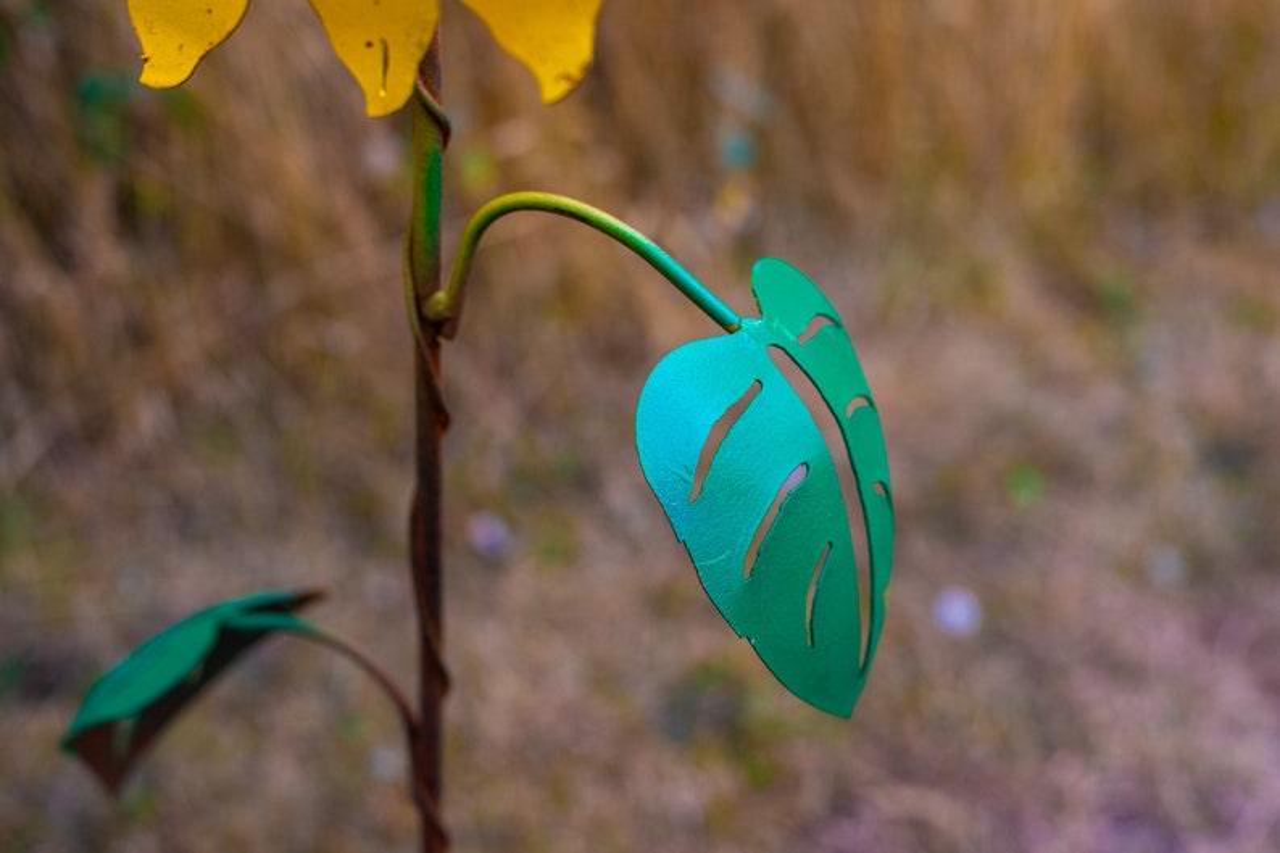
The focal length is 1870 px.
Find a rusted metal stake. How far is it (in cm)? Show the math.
Pixel: (431, 449)
Opposite edges: (431, 848), (437, 36)
Size in pixels = √((437 - 431)² + (848 - 36)²) = 812 px
Real size ≈ 24.4 cm
Depth = focal length · real size / size in pixels = 1870 · 24.4 / 812 = 56.2 cm
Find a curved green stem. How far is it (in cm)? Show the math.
Pixel: (584, 215)
Opposite edges: (458, 250), (739, 318)
Size in pixels = √((739 - 458)² + (318 - 250)²) = 289 px
Real size ≈ 7.8 cm
Depth = focal length · real size / size in pixels = 1870 · 7.8 / 289 = 50.5 cm
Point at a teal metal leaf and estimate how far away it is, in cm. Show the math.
Pixel: (777, 486)
Opposite edges: (758, 263), (829, 711)
Size in pixels = √((829 - 758)² + (711 - 263)²) = 454 px
Real size ≈ 12.1 cm
Depth = focal length · real size / size in pixels = 1870 · 12.1 / 454 = 49.8 cm
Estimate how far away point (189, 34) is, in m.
0.47
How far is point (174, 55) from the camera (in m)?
0.47
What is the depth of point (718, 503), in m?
0.48
